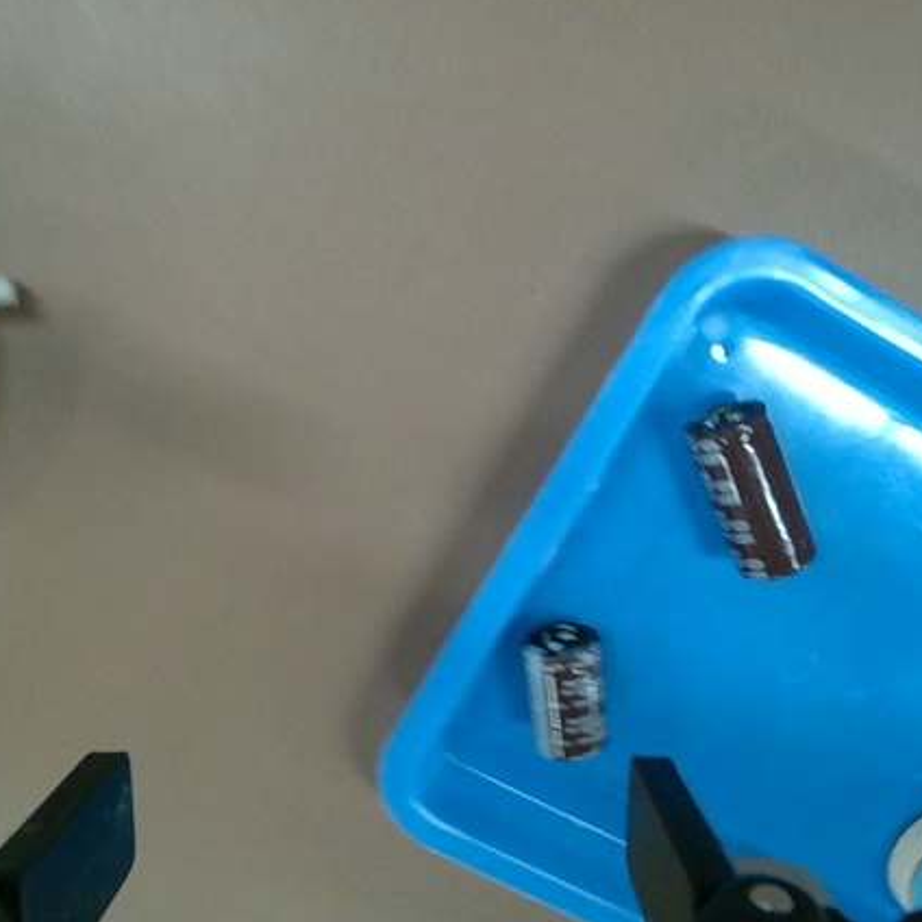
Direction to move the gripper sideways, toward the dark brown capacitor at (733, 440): right.
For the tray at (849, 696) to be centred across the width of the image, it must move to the left.
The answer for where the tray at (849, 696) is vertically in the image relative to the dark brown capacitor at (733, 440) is down.
